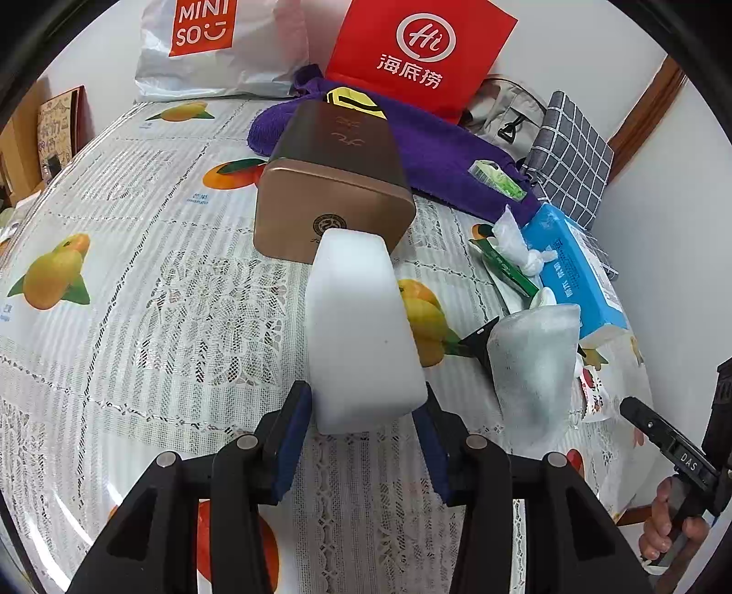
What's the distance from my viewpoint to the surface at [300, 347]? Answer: In this image, the depth of the surface at [300, 347] is roughly 13.9 cm.
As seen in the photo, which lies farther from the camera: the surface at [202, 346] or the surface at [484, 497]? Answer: Of the surface at [202, 346] and the surface at [484, 497], the one sitting further away is the surface at [202, 346].
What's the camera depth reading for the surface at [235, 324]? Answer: The distance between the camera and the surface at [235, 324] comes out to 13.2 cm.
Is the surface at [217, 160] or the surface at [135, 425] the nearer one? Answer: Checking the surface at [217, 160] against the surface at [135, 425], the one with less depth is the surface at [135, 425].
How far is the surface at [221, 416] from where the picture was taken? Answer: The surface at [221, 416] is at a depth of 10.8 cm.
